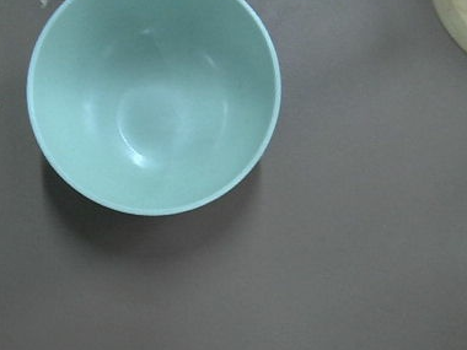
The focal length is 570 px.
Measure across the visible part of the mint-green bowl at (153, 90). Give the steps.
Actual size ≈ 13.4 cm
Edge pixels: (27, 89), (280, 89)
Size in pixels = 280 − 27 = 253 px
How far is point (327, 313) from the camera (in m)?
0.347
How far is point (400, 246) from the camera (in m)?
0.346
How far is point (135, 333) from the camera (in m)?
0.352
